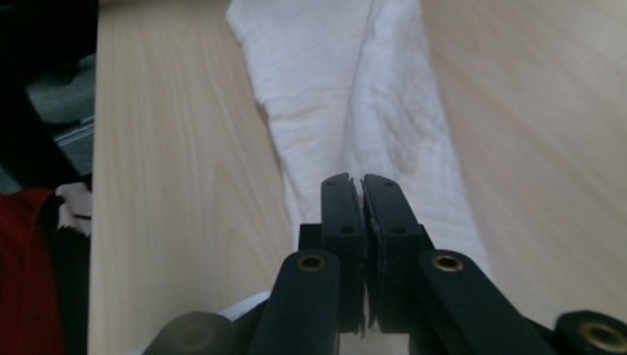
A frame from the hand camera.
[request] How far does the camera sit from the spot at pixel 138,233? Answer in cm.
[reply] 18.3 cm.
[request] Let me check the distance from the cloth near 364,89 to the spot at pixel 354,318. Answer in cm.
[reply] 13.6 cm.
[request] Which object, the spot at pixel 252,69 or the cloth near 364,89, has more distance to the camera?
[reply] The spot at pixel 252,69.
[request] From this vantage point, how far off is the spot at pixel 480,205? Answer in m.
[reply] 0.157 m.
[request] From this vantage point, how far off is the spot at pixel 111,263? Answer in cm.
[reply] 17.6 cm.
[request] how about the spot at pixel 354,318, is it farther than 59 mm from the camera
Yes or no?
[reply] Yes.
